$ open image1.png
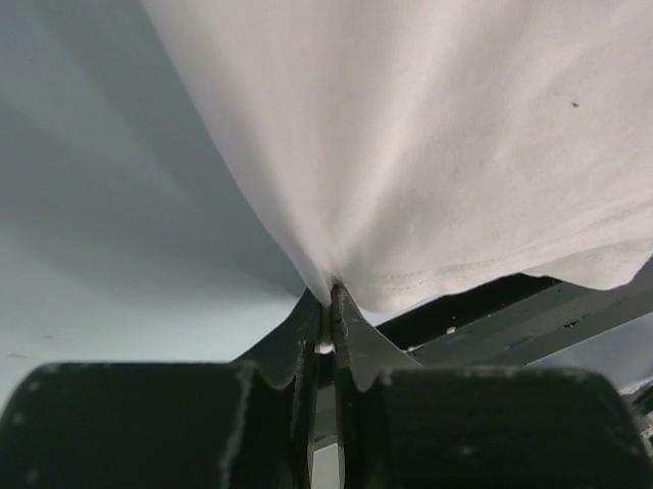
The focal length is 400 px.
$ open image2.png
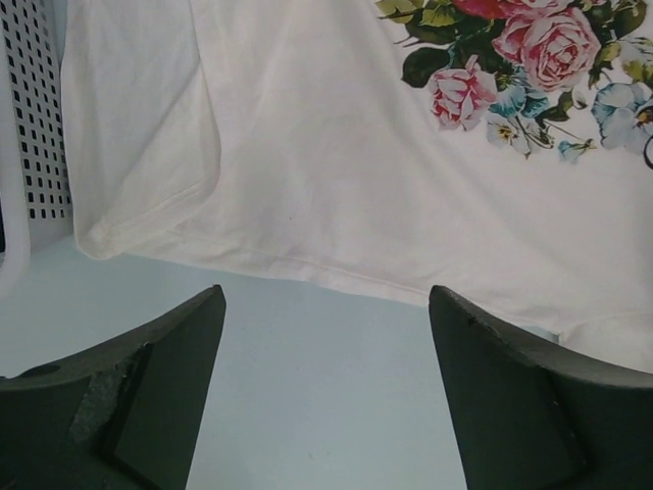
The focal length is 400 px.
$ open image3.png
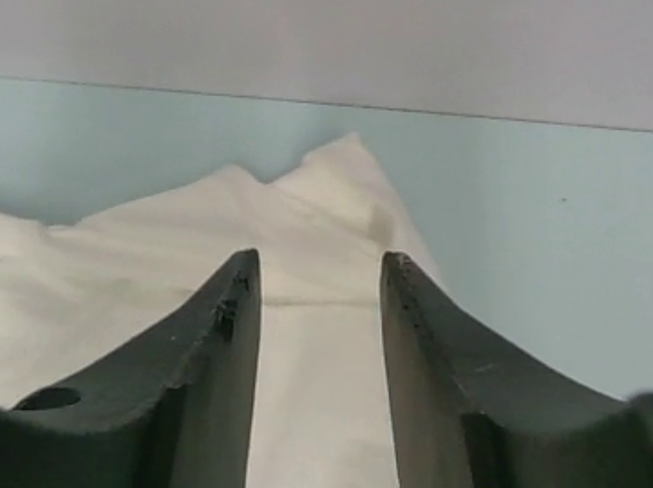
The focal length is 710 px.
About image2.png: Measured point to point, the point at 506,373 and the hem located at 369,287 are 22.9 centimetres apart.
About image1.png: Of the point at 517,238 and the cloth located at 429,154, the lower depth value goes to the cloth located at 429,154.
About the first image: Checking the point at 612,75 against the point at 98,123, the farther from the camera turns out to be the point at 612,75.
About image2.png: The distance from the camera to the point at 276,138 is 30.6 centimetres.
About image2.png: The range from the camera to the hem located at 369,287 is 31.4 centimetres.
